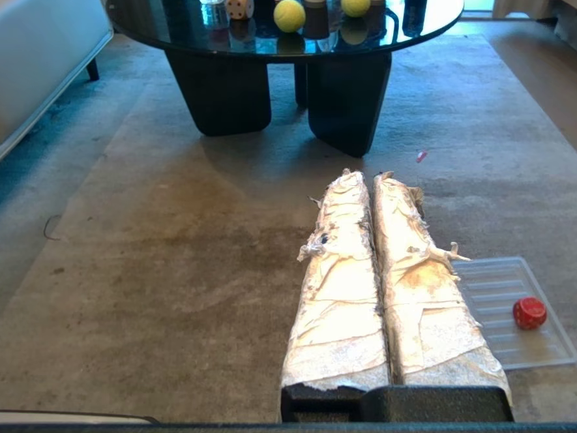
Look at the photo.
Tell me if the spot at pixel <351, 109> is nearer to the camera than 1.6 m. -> Yes
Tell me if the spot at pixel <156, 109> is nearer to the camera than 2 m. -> Yes
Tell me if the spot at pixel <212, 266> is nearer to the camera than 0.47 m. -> No
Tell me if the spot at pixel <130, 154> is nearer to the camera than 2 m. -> Yes
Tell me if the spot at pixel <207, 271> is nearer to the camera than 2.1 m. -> Yes
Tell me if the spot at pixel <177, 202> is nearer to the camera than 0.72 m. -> No
